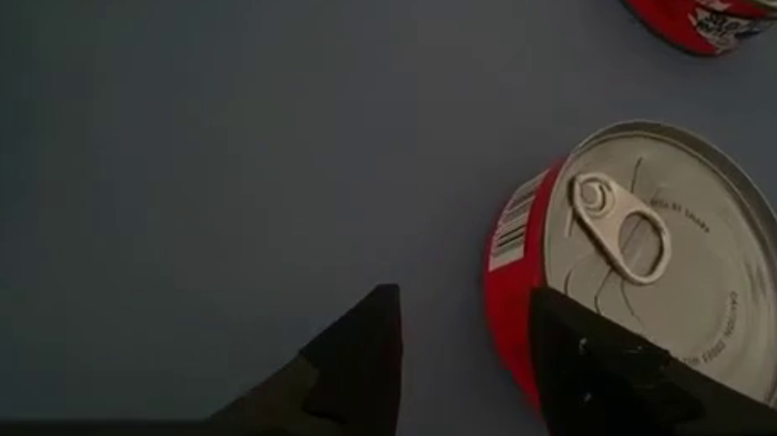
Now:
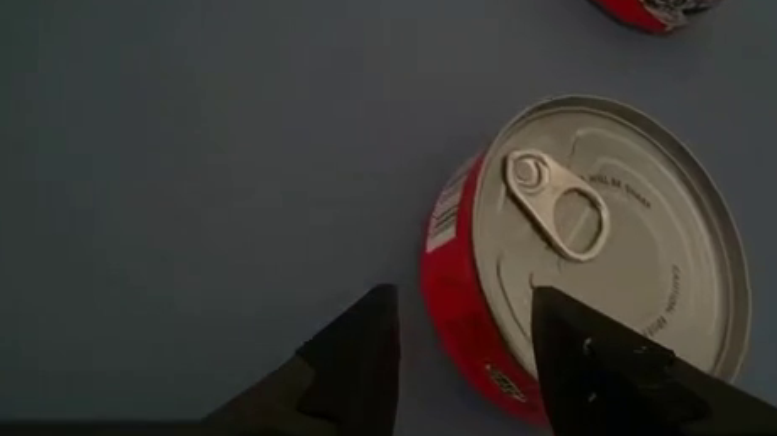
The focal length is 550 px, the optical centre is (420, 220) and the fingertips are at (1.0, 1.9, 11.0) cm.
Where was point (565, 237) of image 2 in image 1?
[628, 260]
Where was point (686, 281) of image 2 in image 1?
[744, 307]
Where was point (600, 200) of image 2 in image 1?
[662, 224]
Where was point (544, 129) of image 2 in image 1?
[609, 153]
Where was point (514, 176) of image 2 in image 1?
[580, 199]
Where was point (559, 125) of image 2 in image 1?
[624, 150]
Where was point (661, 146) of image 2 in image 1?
[721, 172]
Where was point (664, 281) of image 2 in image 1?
[722, 306]
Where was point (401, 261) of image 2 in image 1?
[456, 275]
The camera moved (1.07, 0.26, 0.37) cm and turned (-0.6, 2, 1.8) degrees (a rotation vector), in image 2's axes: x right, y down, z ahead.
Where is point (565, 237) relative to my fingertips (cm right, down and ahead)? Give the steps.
In image 1: (628, 260)
Lens distortion: small
Corrected for the turn = (628, 260) rotated by (0.6, -2, -1.8) degrees = (607, 248)
Disparity in x = 607 − 565 = 42 px
Pixels from centre = 607 − 420 = 187 px
Depth = (focal length × move right − pixels from centre × move ahead) / disparity = (550 × 1.07 − 187 × 0.37) / 42 = (588.5 − 69.19) / 42 = 519.31 / 42 = 12.4 cm
Right of the camera = (x − centre x) × depth / focal length = (565 − 420) × 12.4 / 550 = 3.3 cm
Down from the camera = (y − centre y) × depth / focal length = (237 − 220) × 12.4 / 550 = 0.4 cm
From the fingertips = (right, down, depth) − fingertips = (3.3, 0.4, 12.4) − (1.0, 1.9, 11.0) = (2.3, -1.5, 1.4) cm
Would the fingertips close on that exact spot? no
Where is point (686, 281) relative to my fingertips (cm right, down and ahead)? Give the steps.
In image 1: (744, 307)
Lens distortion: small
Corrected for the turn = (744, 307) rotated by (0.6, -2, -1.8) degrees = (721, 290)
Disparity in x = 721 − 686 = 35 px
Pixels from centre = 721 − 420 = 301 px
Depth = (focal length × move right − pixels from centre × move ahead) / disparity = (550 × 1.07 − 301 × 0.37) / 35 = (588.5 − 111.37) / 35 = 477.13 / 35 = 13.6 cm
Right of the camera = (x − centre x) × depth / focal length = (686 − 420) × 13.6 / 550 = 6.6 cm
Down from the camera = (y − centre y) × depth / focal length = (281 − 220) × 13.6 / 550 = 1.5 cm
From the fingertips = (right, down, depth) − fingertips = (6.6, 1.5, 13.6) − (1.0, 1.9, 11.0) = (5.6, -0.4, 2.6) cm
Would the fingertips close on that exact spot? no
